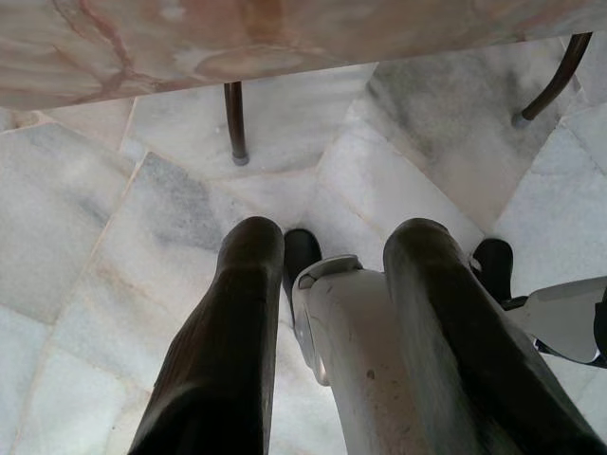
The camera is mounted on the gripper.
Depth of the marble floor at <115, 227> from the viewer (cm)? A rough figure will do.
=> 64 cm
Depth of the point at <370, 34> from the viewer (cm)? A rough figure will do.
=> 31 cm
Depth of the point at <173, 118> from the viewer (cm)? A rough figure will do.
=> 62 cm
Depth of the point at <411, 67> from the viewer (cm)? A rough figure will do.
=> 63 cm
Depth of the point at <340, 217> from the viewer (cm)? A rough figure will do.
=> 66 cm
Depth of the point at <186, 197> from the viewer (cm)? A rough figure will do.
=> 64 cm
